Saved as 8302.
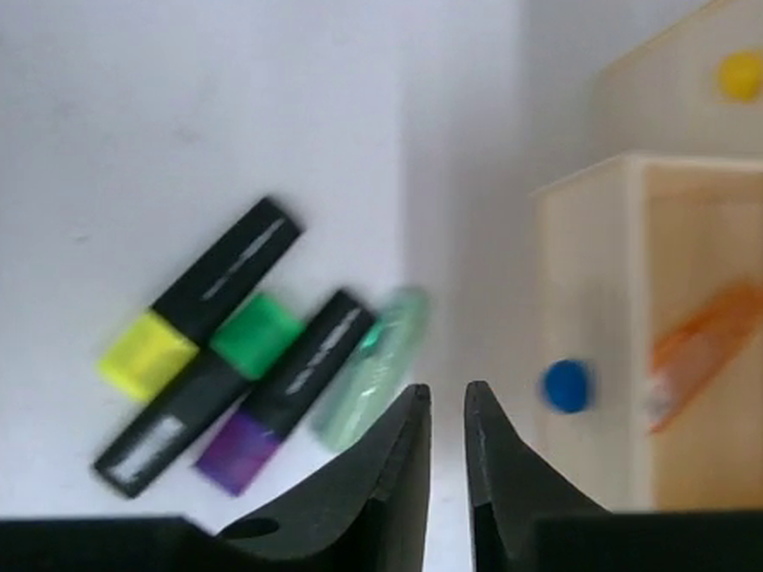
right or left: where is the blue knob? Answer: right
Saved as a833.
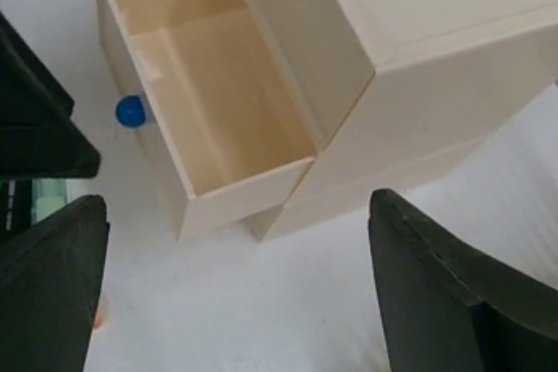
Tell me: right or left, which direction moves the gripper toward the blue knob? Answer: left
